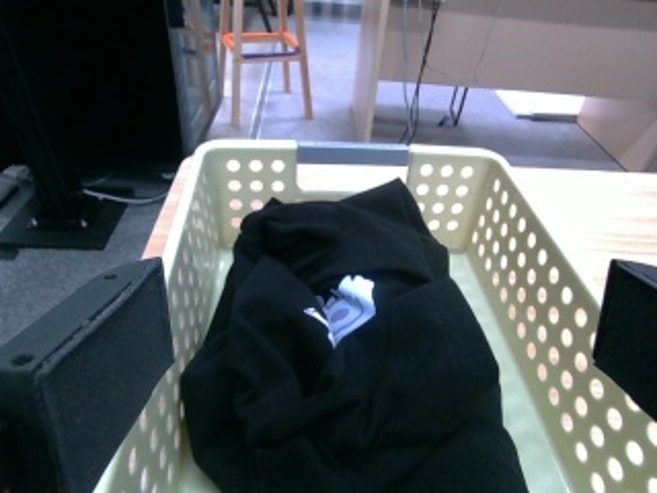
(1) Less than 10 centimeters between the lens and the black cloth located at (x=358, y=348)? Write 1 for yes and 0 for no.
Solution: 0
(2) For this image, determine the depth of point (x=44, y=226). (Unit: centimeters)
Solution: 128.7 centimeters
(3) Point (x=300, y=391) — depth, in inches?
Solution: 8.1 inches
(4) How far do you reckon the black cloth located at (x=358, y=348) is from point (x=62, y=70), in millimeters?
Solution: 1302 millimeters
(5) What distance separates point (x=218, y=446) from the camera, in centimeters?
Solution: 20.8 centimeters
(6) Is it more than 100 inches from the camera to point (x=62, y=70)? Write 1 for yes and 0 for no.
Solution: 0
